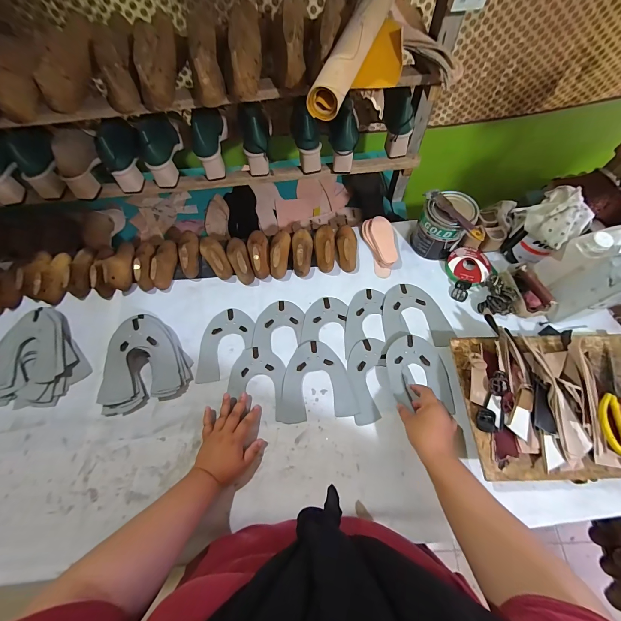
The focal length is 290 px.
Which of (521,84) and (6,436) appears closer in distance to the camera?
(6,436)

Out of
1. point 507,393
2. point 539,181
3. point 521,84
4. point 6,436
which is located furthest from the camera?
point 539,181

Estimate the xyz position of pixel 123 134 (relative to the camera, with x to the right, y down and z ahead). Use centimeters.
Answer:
(-41.7, -39.2, 64.9)

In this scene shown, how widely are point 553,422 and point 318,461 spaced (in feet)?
1.381

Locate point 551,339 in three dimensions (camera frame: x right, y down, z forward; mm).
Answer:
(510, 61, 616)

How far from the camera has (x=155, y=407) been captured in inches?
24.34

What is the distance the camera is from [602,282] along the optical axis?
535mm

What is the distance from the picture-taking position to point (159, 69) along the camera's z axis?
1.651 ft

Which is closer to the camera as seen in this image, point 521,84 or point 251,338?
point 251,338

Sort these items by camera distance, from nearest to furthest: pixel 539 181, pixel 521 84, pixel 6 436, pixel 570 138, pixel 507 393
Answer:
pixel 507 393 < pixel 6 436 < pixel 521 84 < pixel 570 138 < pixel 539 181

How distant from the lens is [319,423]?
59.6cm

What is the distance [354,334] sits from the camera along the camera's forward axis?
664 mm

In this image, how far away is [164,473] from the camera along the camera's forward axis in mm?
569

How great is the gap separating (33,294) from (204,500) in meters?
0.635

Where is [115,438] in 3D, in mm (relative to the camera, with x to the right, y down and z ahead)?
(-399, 261, 595)

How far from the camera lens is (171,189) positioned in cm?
73.7

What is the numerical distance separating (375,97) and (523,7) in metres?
0.654

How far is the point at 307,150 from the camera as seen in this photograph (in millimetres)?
672

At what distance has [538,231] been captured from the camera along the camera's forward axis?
1.992ft

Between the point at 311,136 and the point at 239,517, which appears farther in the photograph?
the point at 311,136

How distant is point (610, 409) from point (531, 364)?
14.9 cm

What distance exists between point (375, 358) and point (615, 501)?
496 millimetres

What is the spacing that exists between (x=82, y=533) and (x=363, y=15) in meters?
1.017
